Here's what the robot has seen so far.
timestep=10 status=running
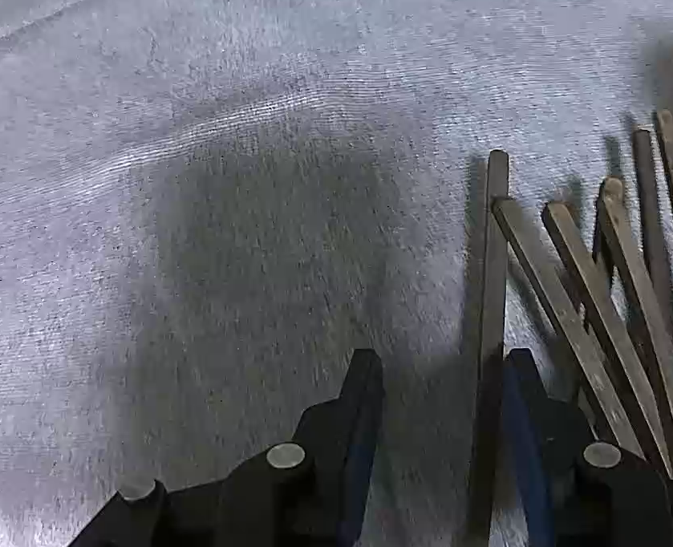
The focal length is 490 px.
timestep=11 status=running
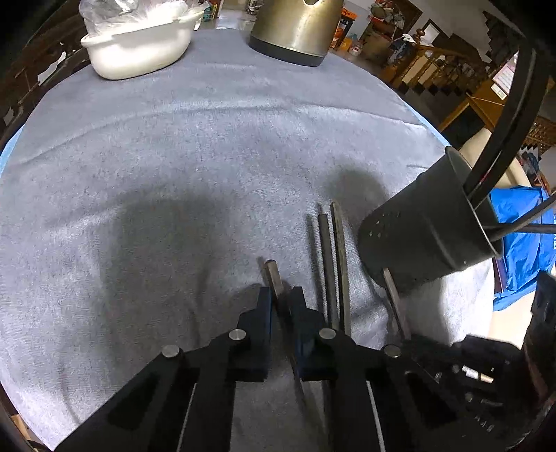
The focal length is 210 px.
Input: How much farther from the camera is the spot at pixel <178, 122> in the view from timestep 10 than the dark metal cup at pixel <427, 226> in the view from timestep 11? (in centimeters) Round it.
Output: 8 cm
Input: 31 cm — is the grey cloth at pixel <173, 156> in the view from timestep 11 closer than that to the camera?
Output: yes
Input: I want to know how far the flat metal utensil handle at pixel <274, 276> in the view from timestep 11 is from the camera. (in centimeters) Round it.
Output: approximately 13 cm
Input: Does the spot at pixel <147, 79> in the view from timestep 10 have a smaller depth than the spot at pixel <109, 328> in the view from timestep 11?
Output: no
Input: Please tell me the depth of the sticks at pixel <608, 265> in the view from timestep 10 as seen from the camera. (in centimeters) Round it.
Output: approximately 15 cm
